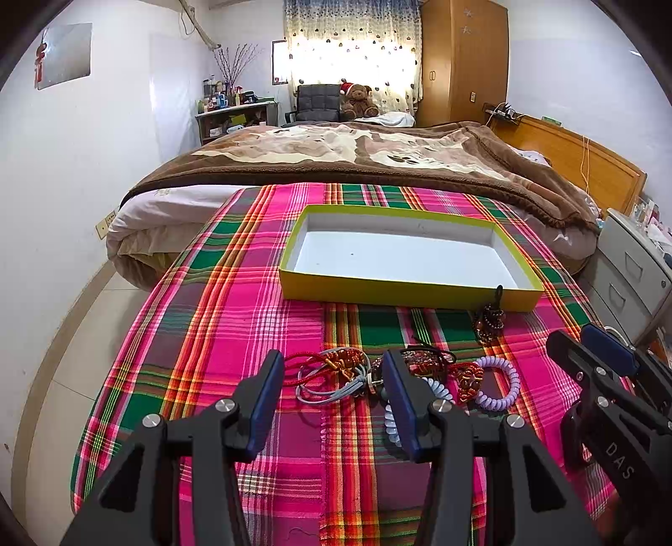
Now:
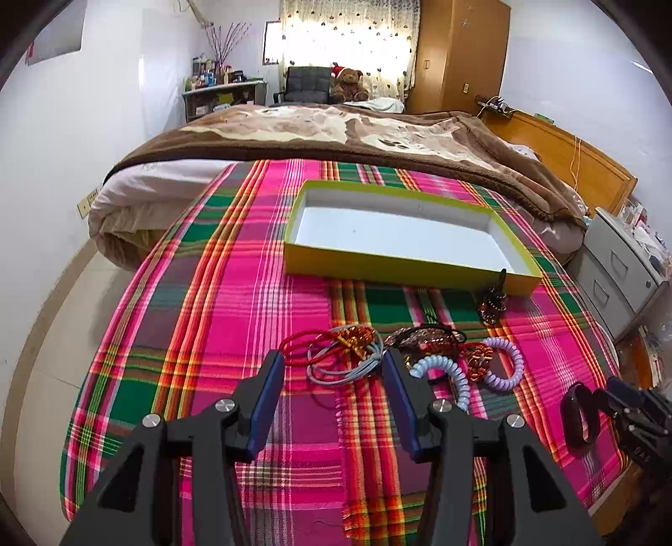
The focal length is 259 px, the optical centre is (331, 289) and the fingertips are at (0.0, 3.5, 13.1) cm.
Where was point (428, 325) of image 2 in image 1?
[417, 347]
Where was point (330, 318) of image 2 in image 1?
[322, 341]
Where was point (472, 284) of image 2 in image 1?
[468, 302]
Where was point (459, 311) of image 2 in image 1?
[453, 331]
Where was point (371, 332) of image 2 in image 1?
[359, 355]
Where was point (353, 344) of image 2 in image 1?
[339, 366]
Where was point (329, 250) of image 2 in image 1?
[323, 276]
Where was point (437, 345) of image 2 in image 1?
[426, 367]
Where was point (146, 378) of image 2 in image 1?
[153, 393]
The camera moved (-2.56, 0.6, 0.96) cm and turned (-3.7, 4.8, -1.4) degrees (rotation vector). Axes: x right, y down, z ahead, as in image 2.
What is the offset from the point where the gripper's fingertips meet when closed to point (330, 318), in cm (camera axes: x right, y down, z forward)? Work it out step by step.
In image 1: (322, 341)
Lens distortion: small
With the camera's turn undone = (322, 341) rotated by (3.7, -4.8, 1.4) degrees = (299, 324)
Disparity in x = 299 - 330 = -31 px
Pixels from centre = 299 - 331 = -32 px
Depth = (focal length × move right - pixels from centre × move ahead) / disparity = (259 × (-2.56) - (-32) × 0.96) / (-31) = (-663.04 - (-30.72)) / (-31) = -632.32 / (-31) = 20.4 cm
Right of the camera = (x - centre x) × depth / focal length = (330 - 331) × 20.4 / 259 = -0.1 cm
Down from the camera = (y - centre y) × depth / focal length = (318 - 289) × 20.4 / 259 = 2.3 cm
From the fingertips = (right, down, depth) - fingertips = (-0.1, 2.3, 20.4) - (0.0, 3.5, 13.1) = (-0.1, -1.2, 7.3) cm
Is that point where the fingertips would close? no
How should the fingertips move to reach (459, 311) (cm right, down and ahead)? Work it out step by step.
In image 1: (453, 331)
Lens distortion: small
With the camera's turn undone = (453, 331) rotated by (3.7, -4.8, 1.4) degrees = (426, 315)
Disparity in x = 426 - 459 = -33 px
Pixels from centre = 426 - 331 = 95 px
Depth = (focal length × move right - pixels from centre × move ahead) / disparity = (259 × (-2.56) - 95 × 0.96) / (-33) = (-663.04 - 91.2) / (-33) = -754.24 / (-33) = 22.9 cm
Right of the camera ≈ 12.4 cm
Down from the camera ≈ 2.2 cm
From the fingertips = (right, down, depth) - fingertips = (12.4, 2.2, 22.9) - (0.0, 3.5, 13.1) = (12.4, -1.3, 9.8) cm
Is that point where the fingertips would close? no
